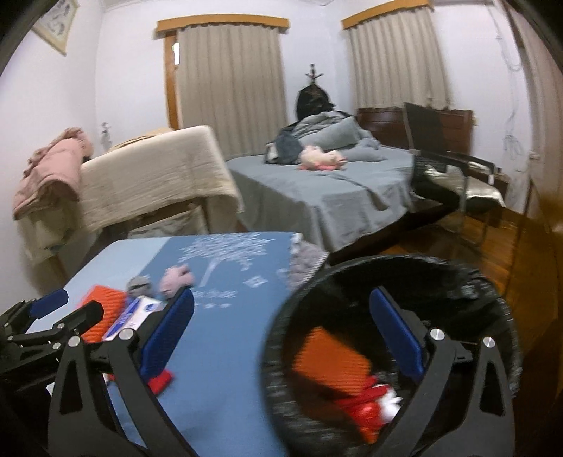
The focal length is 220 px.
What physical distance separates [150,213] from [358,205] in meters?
2.407

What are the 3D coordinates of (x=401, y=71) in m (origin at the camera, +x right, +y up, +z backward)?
(1.455, 1.942, -1.797)

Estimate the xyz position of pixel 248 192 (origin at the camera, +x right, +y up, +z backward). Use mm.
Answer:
(-248, 278, -1563)

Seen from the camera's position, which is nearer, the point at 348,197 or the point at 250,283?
the point at 250,283

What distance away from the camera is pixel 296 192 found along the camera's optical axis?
98.1 centimetres

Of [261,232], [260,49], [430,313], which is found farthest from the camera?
[260,49]

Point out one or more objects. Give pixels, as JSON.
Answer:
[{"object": "black bin", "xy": [493, 295]}]

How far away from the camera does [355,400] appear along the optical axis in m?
0.241

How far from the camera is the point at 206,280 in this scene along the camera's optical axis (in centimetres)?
36.7

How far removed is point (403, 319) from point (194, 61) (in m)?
3.071

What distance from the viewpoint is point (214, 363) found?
0.702 ft

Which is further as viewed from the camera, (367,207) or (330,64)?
(330,64)

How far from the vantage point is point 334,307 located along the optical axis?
315 mm

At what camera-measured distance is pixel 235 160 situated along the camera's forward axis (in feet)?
7.491

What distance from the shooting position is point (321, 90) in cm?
268.0

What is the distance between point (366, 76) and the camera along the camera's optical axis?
7.469 ft

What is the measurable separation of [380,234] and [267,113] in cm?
234.6

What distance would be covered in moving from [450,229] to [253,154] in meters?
2.482
